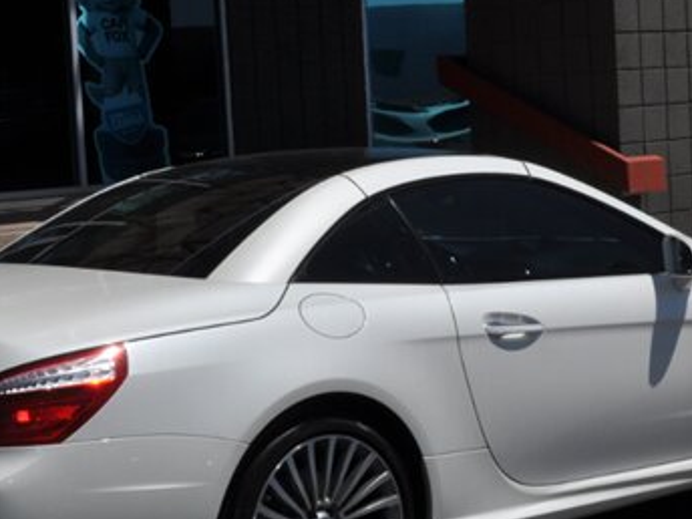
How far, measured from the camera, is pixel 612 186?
11013mm

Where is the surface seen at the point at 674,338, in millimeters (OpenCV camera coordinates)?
(1184, 286, 5921)

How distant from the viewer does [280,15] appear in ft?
46.0

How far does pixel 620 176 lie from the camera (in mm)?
10965

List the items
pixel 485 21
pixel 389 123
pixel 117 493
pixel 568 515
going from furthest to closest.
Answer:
pixel 389 123, pixel 485 21, pixel 568 515, pixel 117 493

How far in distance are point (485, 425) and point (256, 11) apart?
9047 millimetres

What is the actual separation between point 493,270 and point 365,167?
22.1 inches

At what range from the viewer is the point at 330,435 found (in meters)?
4.94

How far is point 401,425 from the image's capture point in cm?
513

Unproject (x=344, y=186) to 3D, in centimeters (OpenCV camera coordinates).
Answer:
(0, -24, 548)

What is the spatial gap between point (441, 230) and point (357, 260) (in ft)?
1.44

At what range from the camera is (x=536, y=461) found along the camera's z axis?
5.48 metres

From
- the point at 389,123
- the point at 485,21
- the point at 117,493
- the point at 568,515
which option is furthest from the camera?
the point at 389,123

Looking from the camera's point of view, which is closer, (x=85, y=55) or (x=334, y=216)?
(x=334, y=216)

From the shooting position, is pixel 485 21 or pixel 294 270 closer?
pixel 294 270

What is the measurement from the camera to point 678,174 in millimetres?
11471

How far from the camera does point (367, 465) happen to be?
16.5 ft

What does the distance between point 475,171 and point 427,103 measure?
9.11 metres

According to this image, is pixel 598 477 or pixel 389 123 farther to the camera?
pixel 389 123

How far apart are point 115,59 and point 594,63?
4.11 meters

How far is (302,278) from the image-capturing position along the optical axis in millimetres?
5105

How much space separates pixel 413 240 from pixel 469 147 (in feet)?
27.8

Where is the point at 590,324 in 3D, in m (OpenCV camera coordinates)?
(0.84, 0.22, 5.66)
